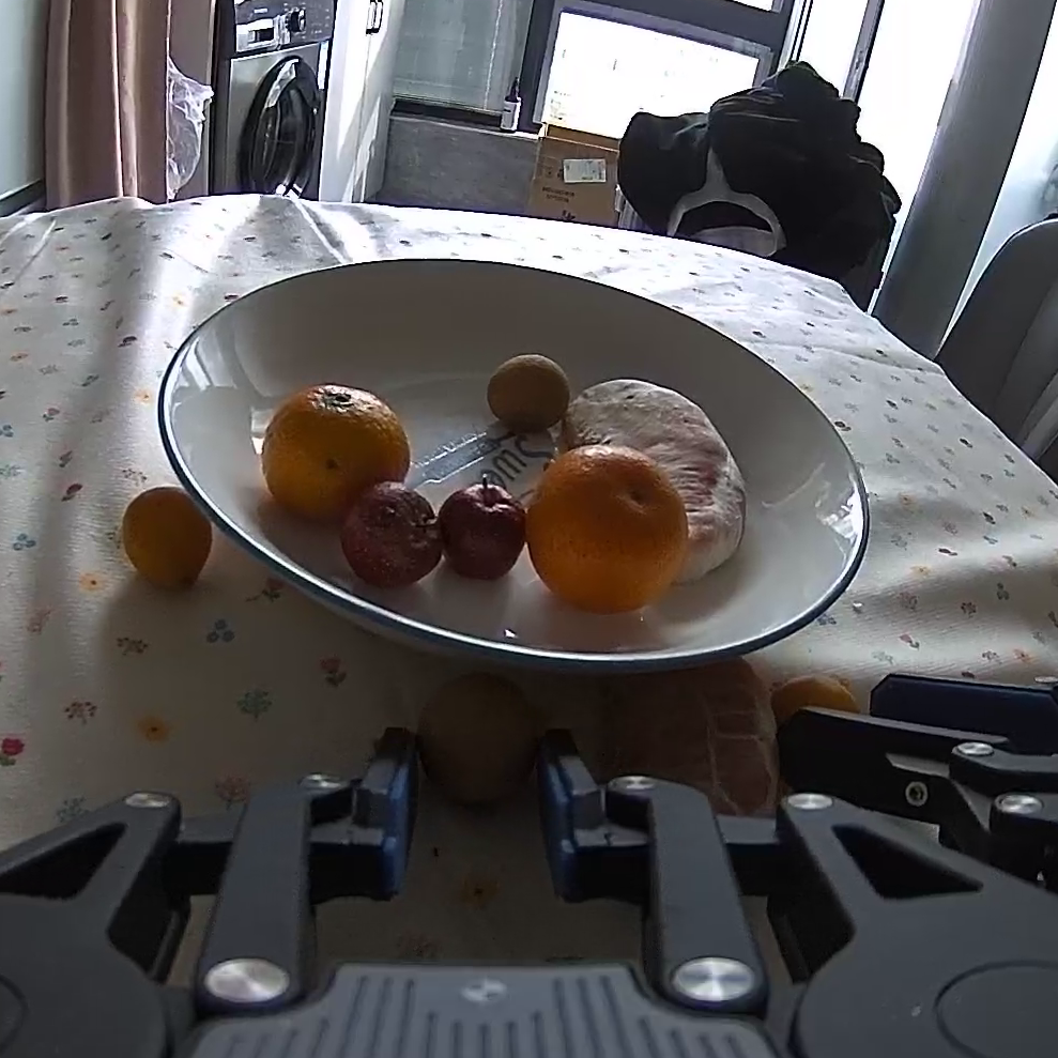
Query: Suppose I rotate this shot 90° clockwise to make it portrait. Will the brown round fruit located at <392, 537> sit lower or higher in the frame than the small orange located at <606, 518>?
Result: higher
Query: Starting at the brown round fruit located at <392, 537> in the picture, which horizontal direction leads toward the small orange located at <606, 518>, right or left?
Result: right
